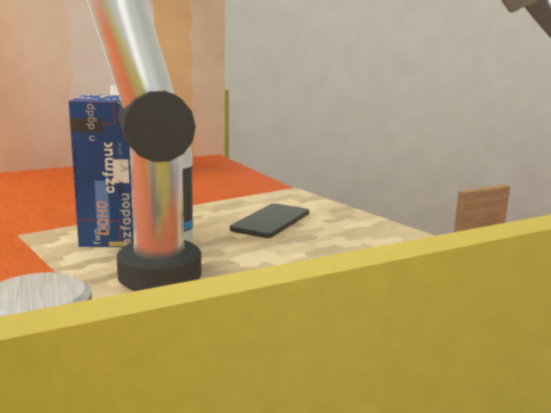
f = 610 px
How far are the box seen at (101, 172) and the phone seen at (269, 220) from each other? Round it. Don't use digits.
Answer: ten inches
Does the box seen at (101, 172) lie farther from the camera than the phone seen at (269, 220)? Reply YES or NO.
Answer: NO
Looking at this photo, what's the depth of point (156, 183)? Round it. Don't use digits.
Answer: twenty-six inches
